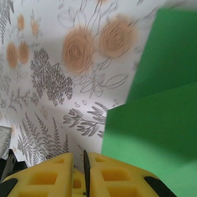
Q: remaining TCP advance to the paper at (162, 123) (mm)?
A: 14
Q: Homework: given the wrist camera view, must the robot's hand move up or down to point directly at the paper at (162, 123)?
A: up
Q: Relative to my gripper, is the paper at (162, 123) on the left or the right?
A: right
